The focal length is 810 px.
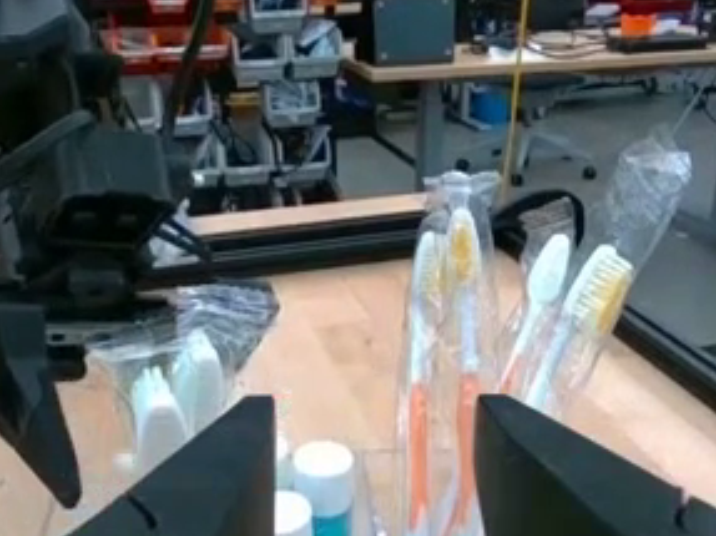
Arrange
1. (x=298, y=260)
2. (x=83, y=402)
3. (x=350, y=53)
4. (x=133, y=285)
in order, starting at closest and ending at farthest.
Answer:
(x=133, y=285) < (x=83, y=402) < (x=298, y=260) < (x=350, y=53)

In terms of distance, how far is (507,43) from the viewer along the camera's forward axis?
2665mm

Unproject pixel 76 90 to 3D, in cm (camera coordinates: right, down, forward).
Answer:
(-12.5, -7.9, 35.1)

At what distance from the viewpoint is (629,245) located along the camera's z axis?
301 mm

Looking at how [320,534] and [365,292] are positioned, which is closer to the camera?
[320,534]

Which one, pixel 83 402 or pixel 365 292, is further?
pixel 365 292

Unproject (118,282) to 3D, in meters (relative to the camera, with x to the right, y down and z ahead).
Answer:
(-0.103, 0.006, 0.339)

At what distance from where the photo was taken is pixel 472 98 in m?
3.971

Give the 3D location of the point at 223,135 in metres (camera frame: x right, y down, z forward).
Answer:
(-0.406, -0.393, 2.398)

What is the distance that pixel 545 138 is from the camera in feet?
13.098

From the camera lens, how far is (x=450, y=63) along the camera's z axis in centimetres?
240.9

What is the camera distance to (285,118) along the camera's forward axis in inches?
94.74

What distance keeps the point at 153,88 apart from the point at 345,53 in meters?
0.589

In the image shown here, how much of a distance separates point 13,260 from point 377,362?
0.295m

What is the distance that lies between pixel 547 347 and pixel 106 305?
18.4cm

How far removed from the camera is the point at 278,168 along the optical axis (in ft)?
7.990

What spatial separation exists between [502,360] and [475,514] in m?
0.063

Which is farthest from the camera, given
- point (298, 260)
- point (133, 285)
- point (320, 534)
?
point (298, 260)

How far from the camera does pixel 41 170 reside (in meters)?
0.316

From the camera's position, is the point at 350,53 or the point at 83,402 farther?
the point at 350,53

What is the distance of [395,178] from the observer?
333.8 centimetres

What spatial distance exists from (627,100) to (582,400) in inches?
188.70

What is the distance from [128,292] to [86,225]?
4.1 cm
